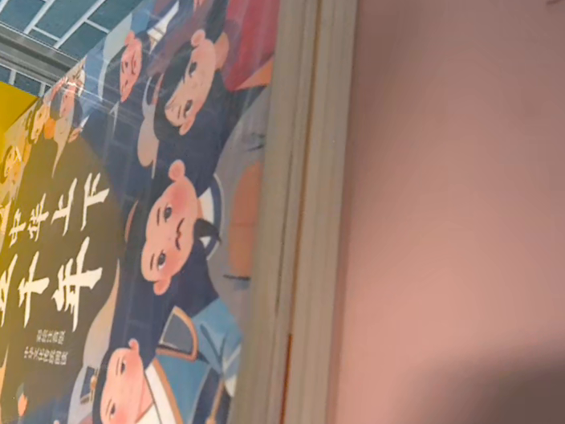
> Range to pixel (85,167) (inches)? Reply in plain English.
The distance from the camera to pixel (85,167) is 7.9 inches.
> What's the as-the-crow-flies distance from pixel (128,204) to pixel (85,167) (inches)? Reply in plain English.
Pixel (128,204) and pixel (85,167) are 1.8 inches apart.
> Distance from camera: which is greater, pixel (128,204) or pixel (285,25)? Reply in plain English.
From the camera's viewpoint, the farther of pixel (128,204) and pixel (285,25) is pixel (128,204).
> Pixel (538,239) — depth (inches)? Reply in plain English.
Measured from the camera, pixel (538,239) is 4.4 inches away.
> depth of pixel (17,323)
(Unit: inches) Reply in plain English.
Pixel (17,323) appears at a camera distance of 8.2 inches.
